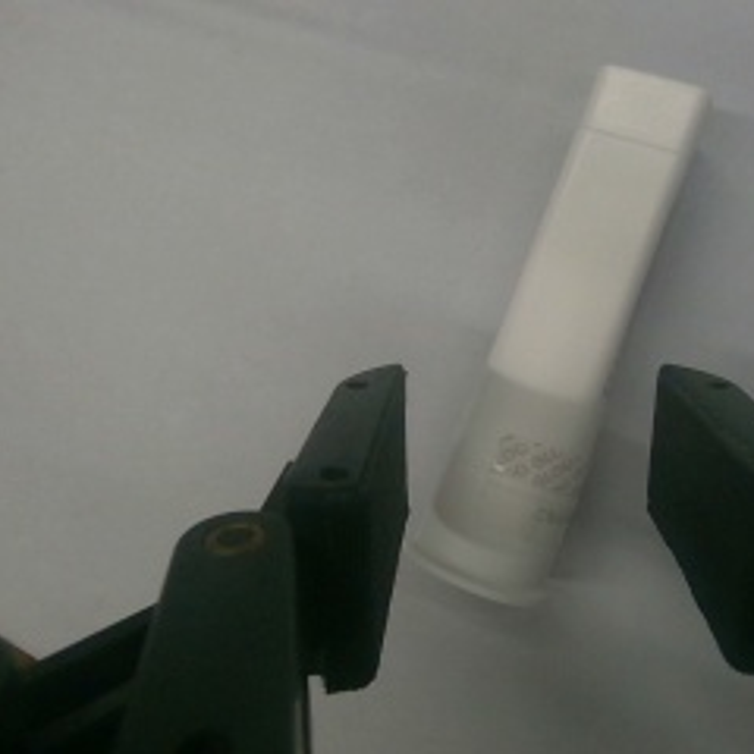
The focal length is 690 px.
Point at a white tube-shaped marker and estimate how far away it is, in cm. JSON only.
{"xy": [563, 391], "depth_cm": 10.8}
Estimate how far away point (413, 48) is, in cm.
14.2
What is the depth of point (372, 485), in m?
0.075
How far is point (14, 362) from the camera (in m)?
0.157
